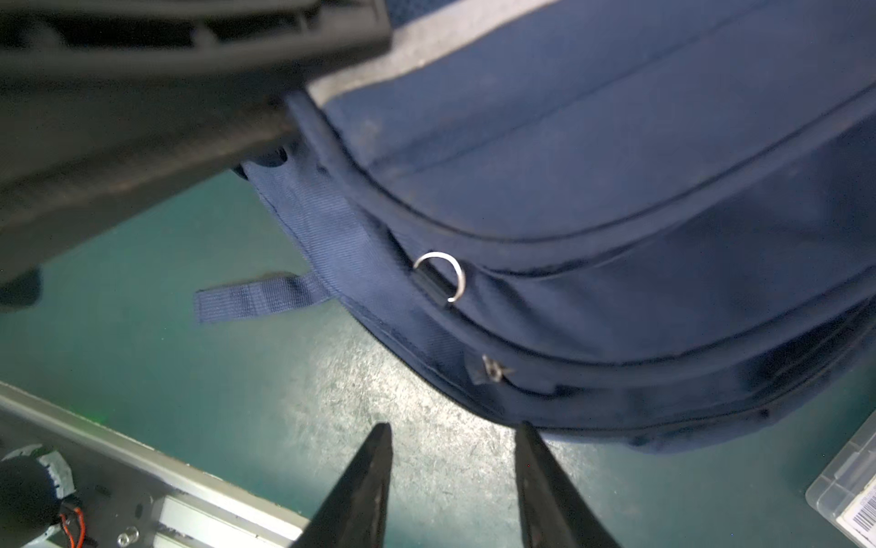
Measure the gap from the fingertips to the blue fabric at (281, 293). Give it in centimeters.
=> around 19.9 cm
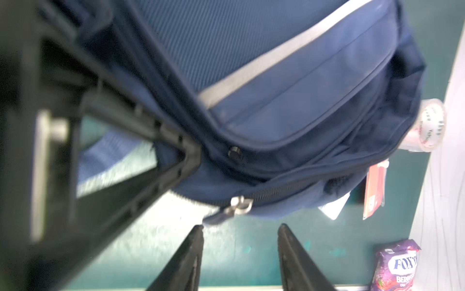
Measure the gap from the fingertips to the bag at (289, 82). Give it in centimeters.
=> around 10.5 cm
